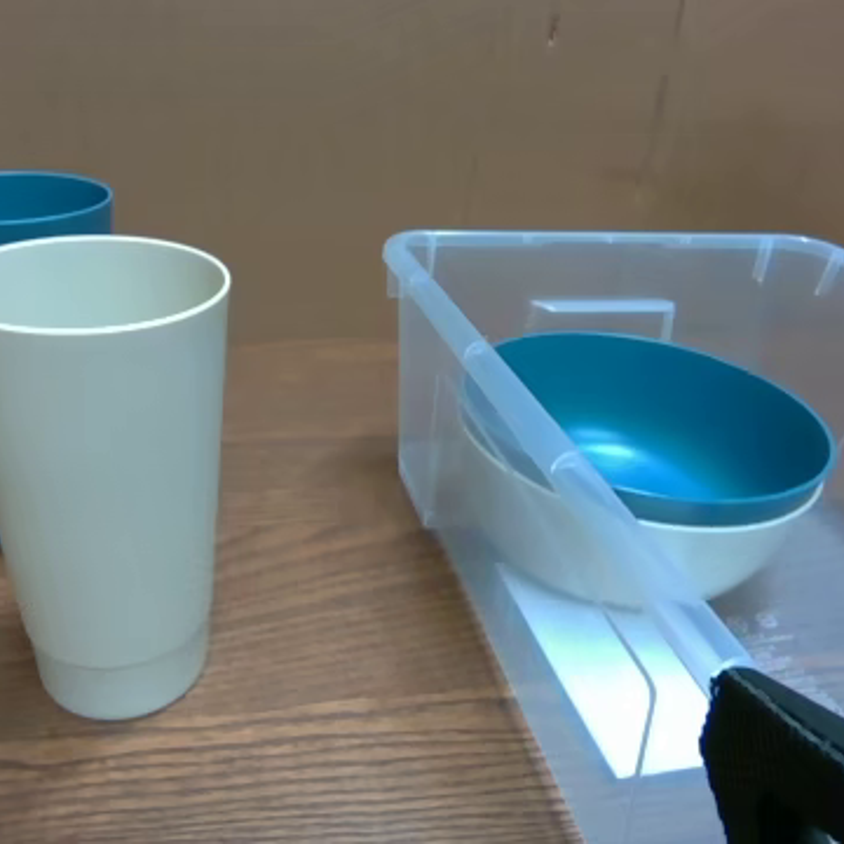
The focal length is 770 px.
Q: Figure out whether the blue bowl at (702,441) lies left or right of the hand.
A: Right.
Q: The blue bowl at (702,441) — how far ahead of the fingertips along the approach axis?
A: Approx. 0.292 metres.
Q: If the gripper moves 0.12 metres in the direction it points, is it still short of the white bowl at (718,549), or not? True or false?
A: True.
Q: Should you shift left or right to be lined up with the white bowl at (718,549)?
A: Right.
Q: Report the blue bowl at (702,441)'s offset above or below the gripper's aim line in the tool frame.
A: 0.116 metres down.
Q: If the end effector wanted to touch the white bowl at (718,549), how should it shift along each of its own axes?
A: 0.152 metres to the right; 0.106 metres down; 0.180 metres forward.
